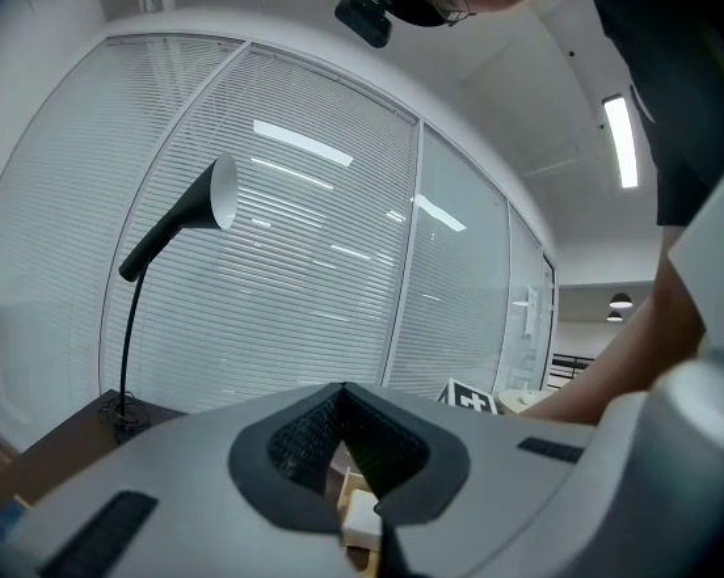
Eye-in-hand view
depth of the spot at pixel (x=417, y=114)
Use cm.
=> 94 cm, roughly.
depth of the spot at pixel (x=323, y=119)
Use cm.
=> 68 cm, roughly.
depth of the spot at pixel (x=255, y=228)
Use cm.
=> 56 cm, roughly.
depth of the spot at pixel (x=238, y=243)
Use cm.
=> 54 cm, roughly.
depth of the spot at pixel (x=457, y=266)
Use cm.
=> 101 cm, roughly.
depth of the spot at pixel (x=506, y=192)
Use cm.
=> 147 cm, roughly.
